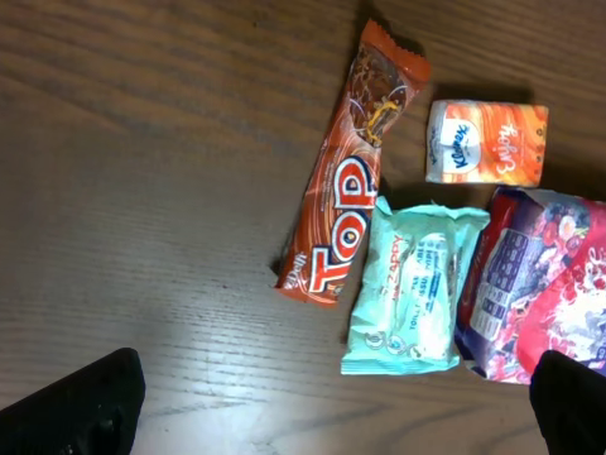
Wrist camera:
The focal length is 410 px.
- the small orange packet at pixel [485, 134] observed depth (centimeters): 25
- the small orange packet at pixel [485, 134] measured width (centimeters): 5
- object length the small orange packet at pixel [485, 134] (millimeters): 74
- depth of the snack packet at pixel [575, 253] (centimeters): 25
